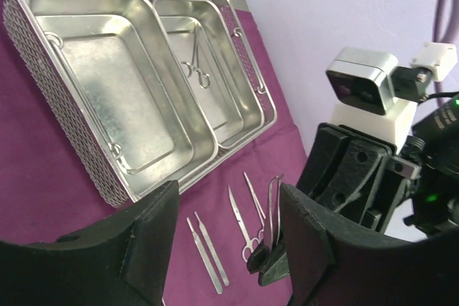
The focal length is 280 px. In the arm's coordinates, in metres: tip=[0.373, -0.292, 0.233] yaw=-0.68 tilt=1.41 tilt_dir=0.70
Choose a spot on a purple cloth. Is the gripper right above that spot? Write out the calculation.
Purple cloth: pixel (32, 200)
Where the gripper would land: (73, 233)
Gap right in the image ≈ -0.044 m
Gap up in the image ≈ 0.024 m
Image right, in the arm's axes = (cos(yaw), sin(yaw)) = (cos(-0.68), sin(-0.68)) = (0.778, -0.629)
Image up, in the arm's axes = (-sin(yaw), cos(yaw)) = (0.629, 0.778)
Move = gap right · image right + gap up · image up = -0.044 · (0.778, -0.629) + 0.024 · (0.629, 0.778) = (-0.019, 0.046) m
Goal = tip + move = (0.373, -0.292) + (-0.019, 0.046) = (0.354, -0.246) m
Length of the move = √((-0.019)² + 0.046²) = 0.050 m
Lined up (within 0.02 m)? 0.050 ≥ 0.02, so no
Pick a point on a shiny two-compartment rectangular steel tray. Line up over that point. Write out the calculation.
Shiny two-compartment rectangular steel tray: pixel (156, 122)
Where the gripper would land: (73, 233)
Gap right in the image ≈ 0.067 m
Gap up in the image ≈ 0.156 m
Image right, in the arm's axes = (cos(yaw), sin(yaw)) = (cos(-0.68), sin(-0.68)) = (0.778, -0.629)
Image up, in the arm's axes = (-sin(yaw), cos(yaw)) = (0.629, 0.778)
Move = gap right · image right + gap up · image up = 0.067 · (0.778, -0.629) + 0.156 · (0.629, 0.778) = (0.150, 0.079) m
Goal = tip + move = (0.373, -0.292) + (0.150, 0.079) = (0.523, -0.213) m
Length of the move = √(0.150² + 0.079²) = 0.170 m
Lined up before the move (within 0.02 m)? 0.170 ≥ 0.02, so no
